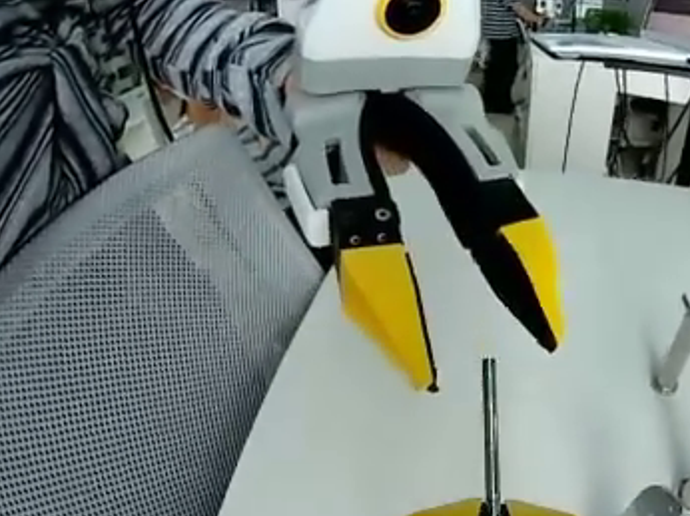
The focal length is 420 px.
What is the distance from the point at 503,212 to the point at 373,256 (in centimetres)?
5.3

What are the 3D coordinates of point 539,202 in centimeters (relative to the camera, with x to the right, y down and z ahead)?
(20.2, -6.4, 41.1)

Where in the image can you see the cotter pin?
[489, 429]

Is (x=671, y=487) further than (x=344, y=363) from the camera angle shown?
No

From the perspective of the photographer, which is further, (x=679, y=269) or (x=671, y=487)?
(x=679, y=269)

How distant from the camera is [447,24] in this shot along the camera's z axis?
5.88 inches

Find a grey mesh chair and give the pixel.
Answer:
(68, 429)

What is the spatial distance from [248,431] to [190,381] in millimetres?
54

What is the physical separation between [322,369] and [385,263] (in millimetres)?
160

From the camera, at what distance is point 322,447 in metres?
0.221

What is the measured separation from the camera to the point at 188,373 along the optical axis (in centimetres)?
25.7

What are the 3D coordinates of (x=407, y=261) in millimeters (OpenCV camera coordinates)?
(20, 1, 131)

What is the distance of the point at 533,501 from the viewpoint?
0.540 ft

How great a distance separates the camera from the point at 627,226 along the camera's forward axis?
351 mm

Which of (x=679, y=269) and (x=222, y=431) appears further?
(x=679, y=269)

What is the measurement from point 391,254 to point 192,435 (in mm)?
193

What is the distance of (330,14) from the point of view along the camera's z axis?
0.142m

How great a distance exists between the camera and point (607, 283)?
286 millimetres

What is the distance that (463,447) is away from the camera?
7.92 inches
